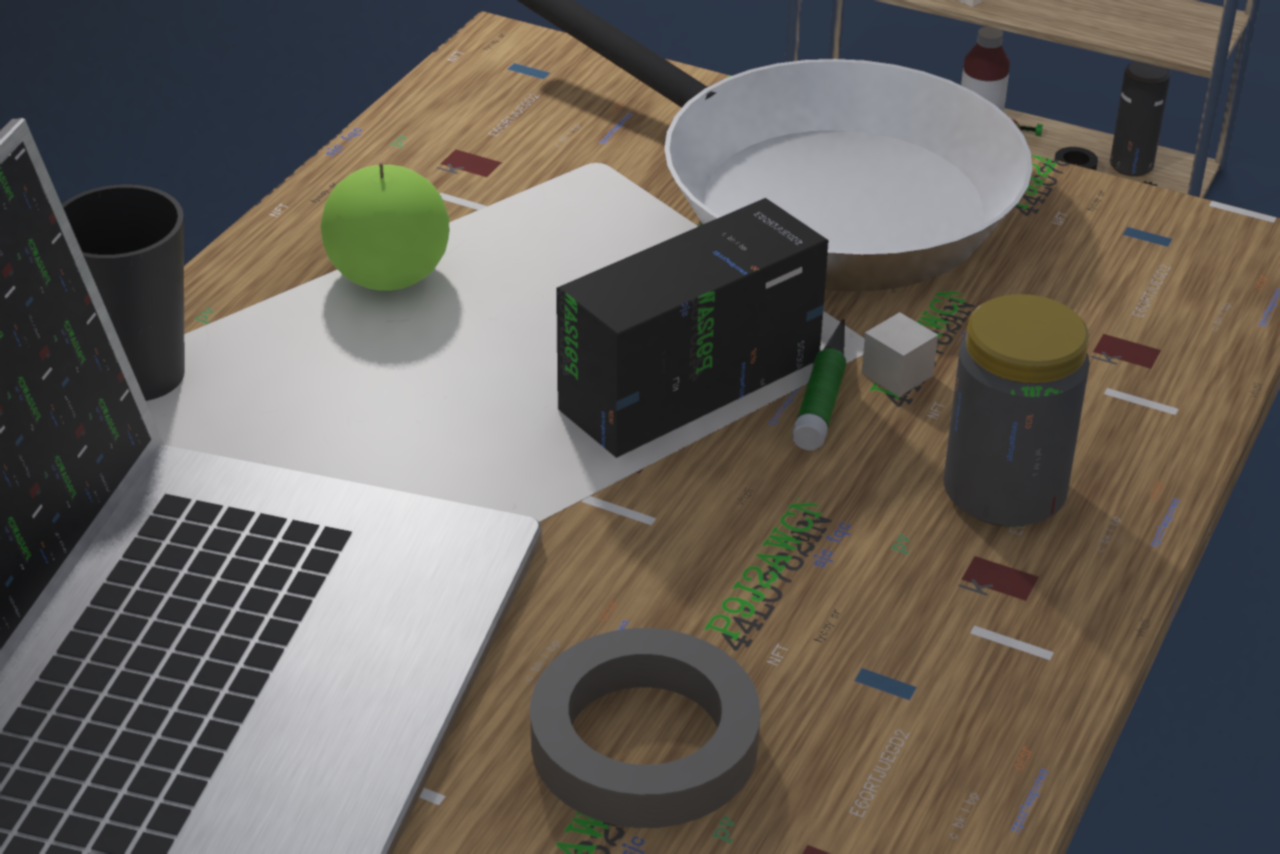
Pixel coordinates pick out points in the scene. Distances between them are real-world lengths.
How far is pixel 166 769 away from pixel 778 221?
0.488m

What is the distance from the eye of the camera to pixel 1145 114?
8.766 ft

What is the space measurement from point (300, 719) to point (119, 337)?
297mm

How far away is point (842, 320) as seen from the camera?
1400 millimetres

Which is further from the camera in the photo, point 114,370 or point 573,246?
point 573,246

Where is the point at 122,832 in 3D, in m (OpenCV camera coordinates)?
(-0.243, 0.191, 1.070)

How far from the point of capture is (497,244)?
1480mm

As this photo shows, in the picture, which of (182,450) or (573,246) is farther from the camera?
(573,246)

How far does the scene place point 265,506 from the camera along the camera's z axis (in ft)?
4.119

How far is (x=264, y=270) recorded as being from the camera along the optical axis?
1454 millimetres

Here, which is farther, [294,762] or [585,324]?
[585,324]

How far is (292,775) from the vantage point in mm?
1100

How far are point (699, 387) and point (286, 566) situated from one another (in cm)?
26.7

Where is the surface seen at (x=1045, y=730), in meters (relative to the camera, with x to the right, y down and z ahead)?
(0.205, 0.153, 1.147)

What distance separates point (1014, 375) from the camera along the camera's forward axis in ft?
3.938

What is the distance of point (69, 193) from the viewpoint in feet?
8.819

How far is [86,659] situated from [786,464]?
40.7 centimetres

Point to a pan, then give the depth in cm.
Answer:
[834,153], 156.4 cm
